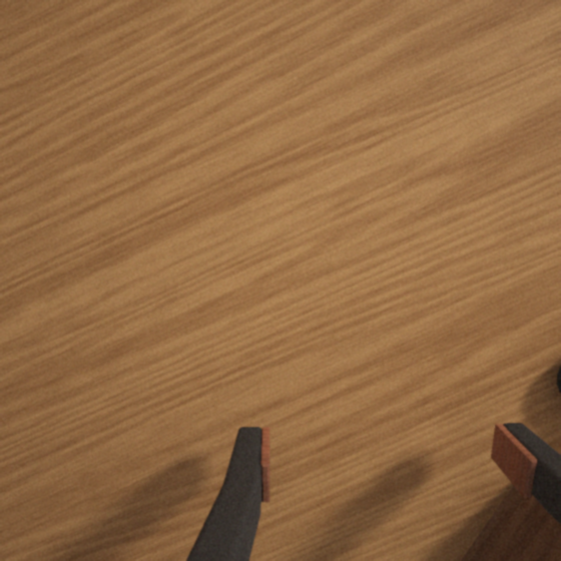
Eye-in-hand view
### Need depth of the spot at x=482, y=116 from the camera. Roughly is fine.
Around 113 millimeters

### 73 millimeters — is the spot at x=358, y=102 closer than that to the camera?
No

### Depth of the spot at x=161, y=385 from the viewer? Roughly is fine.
Around 124 millimeters

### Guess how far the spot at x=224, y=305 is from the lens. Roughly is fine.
Around 120 millimeters

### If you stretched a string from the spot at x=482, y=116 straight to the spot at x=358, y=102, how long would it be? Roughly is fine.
Around 36 millimeters

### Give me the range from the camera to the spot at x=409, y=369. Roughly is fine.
Around 126 millimeters

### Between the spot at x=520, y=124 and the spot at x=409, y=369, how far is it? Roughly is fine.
Around 79 millimeters

